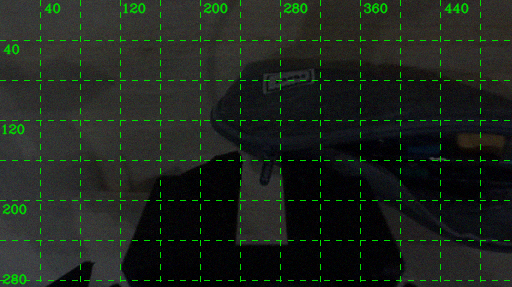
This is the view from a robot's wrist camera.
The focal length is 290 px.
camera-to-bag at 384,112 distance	17.1 cm
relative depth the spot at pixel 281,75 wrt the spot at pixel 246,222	-9.2 cm
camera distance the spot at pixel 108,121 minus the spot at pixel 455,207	6.7 cm
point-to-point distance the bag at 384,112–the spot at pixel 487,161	10.1 cm
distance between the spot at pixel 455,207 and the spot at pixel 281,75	16.7 cm
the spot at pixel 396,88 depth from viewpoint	18.4 cm
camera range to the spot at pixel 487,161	20.7 cm
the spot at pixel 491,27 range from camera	21.4 cm
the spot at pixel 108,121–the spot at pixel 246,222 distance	17.3 cm
